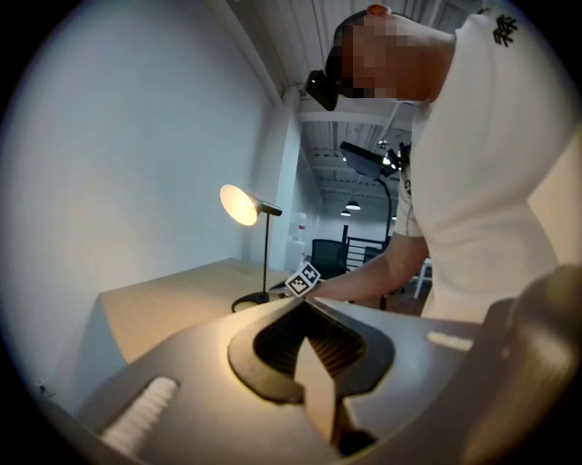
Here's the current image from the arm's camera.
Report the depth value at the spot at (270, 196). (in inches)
51.8 in.
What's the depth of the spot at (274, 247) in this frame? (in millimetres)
1403 mm.
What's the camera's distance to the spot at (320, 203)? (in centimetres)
418.4 cm.
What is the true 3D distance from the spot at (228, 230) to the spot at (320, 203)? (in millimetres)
3520 mm.
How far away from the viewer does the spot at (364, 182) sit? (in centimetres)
363.0 cm.
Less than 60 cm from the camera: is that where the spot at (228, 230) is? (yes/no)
No.
